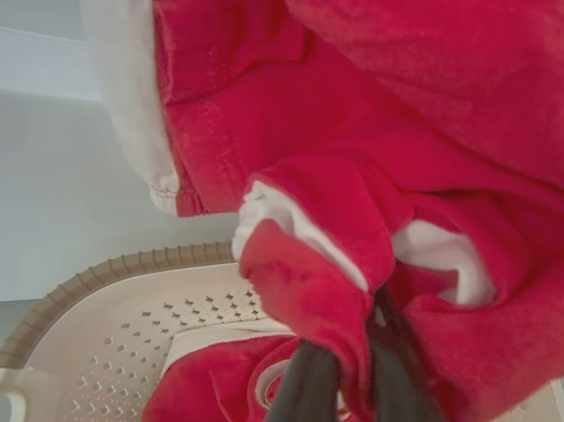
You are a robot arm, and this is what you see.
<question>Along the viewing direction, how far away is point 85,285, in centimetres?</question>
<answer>Looks like 19.5 centimetres.</answer>
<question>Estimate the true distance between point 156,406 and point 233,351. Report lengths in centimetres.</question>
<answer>Best guess: 5.8 centimetres.</answer>
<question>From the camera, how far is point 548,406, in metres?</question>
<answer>Point 548,406 sits about 0.179 metres away.</answer>
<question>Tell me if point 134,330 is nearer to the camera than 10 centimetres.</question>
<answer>No</answer>
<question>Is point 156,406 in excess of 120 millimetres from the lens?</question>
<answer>Yes</answer>
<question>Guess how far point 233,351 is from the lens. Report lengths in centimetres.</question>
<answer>Its depth is about 24.6 centimetres.</answer>
